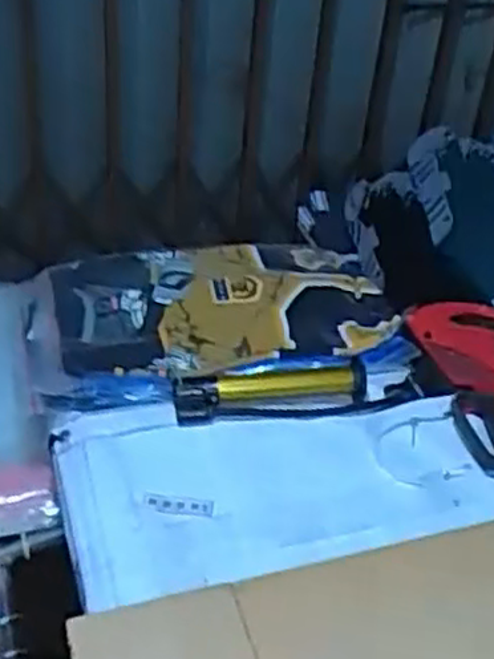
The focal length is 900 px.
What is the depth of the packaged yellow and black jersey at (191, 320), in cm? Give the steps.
Endpoints: (26, 337), (380, 288)
Actual size ≈ 40.1 cm
Size in the image = √((380 - 26)² + (337 - 288)²) = 357 px
Distance = focal length · actual size / size in the image = 900 · 40.1 / 357 = 101.1 cm
